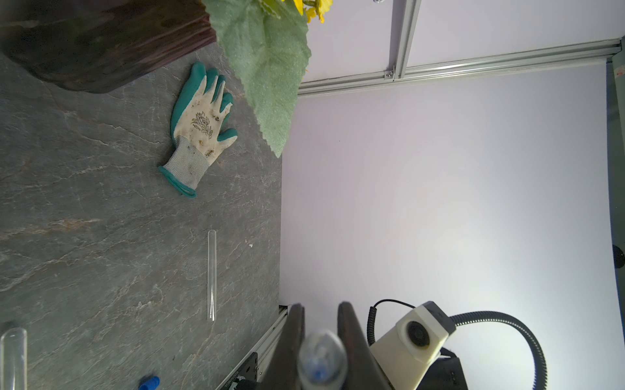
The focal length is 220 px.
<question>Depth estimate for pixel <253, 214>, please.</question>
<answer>About 55.0 cm from the camera.</answer>
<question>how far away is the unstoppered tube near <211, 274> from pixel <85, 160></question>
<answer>Best guess: 24.5 cm.</answer>
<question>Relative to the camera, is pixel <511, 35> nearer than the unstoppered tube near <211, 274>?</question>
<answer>No</answer>
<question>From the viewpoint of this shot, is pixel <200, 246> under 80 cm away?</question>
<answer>Yes</answer>
